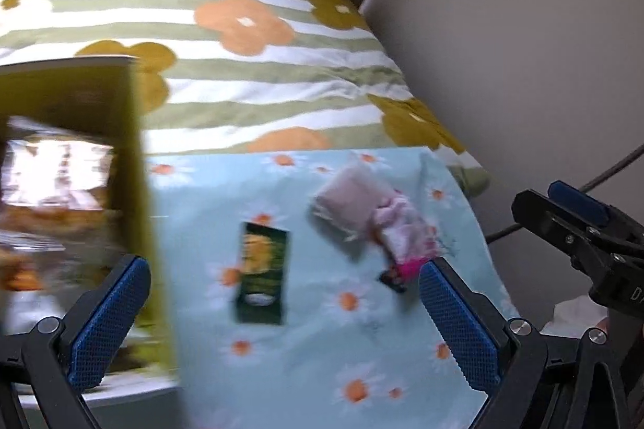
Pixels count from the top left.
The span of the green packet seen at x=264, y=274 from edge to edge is 4.6 cm.
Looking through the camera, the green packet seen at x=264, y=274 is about 30.9 cm away.
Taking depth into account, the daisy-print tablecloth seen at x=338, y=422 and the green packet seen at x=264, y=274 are 17.4 cm apart.
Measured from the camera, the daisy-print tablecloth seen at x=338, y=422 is 23.8 cm away.
